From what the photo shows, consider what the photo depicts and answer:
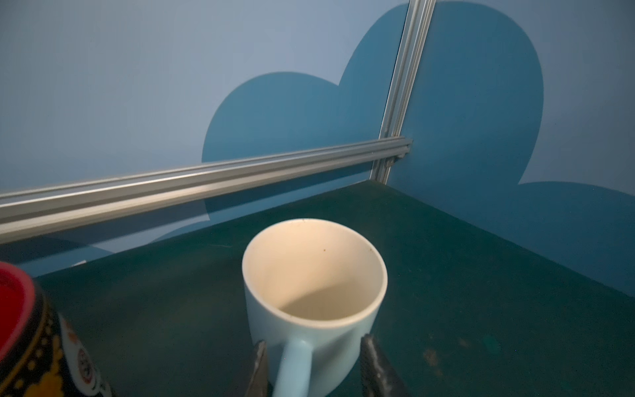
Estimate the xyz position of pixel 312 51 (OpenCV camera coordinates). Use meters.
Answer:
(-0.001, -0.229, 0.323)

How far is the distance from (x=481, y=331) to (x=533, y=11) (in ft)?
1.42

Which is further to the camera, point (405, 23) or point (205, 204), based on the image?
point (405, 23)

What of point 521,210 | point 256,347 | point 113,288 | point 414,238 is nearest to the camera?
point 256,347

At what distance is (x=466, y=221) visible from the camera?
17.74 inches

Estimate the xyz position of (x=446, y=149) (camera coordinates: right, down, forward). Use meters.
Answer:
(0.273, -0.135, 0.452)

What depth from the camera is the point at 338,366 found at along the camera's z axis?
0.11m

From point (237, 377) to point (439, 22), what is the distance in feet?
1.90

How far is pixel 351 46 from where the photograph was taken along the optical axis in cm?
36.2

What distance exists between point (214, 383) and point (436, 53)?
0.58 metres

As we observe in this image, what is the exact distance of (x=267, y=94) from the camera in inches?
12.07

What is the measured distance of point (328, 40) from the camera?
1.091 ft

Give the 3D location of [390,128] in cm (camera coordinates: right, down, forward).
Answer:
(17.5, -19.2, 49.8)

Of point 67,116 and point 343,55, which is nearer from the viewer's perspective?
point 67,116

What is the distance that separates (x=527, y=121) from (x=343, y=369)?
466 millimetres

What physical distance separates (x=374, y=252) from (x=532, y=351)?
0.21 m

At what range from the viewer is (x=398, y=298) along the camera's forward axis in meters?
0.25

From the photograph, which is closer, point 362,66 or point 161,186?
point 161,186

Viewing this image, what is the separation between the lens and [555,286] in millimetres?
291

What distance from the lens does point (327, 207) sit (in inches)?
15.81

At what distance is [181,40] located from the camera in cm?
22.7

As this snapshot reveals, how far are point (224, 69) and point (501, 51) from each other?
0.43 m

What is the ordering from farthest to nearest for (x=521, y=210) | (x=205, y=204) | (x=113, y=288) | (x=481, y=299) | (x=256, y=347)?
(x=521, y=210) → (x=205, y=204) → (x=481, y=299) → (x=113, y=288) → (x=256, y=347)
